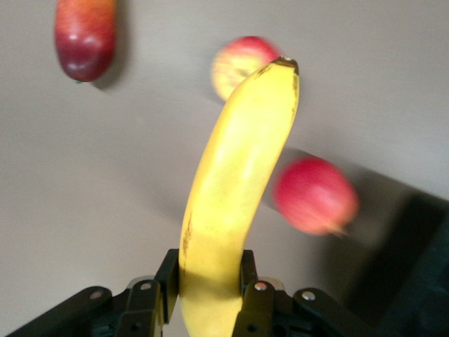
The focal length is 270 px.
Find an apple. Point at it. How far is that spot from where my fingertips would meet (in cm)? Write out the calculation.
Where the fingertips would meet: pixel (209, 274), depth ≈ 16.4 cm
Apple: pixel (235, 59), depth ≈ 25.6 cm
Ahead = object depth - fingertip depth = 25.6 - 16.4 = 9.2 cm
Right of the fingertips ≈ 1.8 cm
Down from the fingertips ≈ -16.8 cm
Distance = sqrt(ahead^2 + right^2 + down^2) = sqrt(9.2^2 + 1.8^2 + (-16.8)^2) = 19.2 cm
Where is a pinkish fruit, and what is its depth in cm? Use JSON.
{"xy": [315, 196], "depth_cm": 25.6}
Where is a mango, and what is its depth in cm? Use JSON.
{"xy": [86, 36], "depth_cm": 29.6}
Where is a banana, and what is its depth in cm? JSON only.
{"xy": [238, 182], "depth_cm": 12.9}
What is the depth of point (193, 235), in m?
0.135
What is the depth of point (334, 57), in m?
0.296
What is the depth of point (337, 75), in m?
0.298
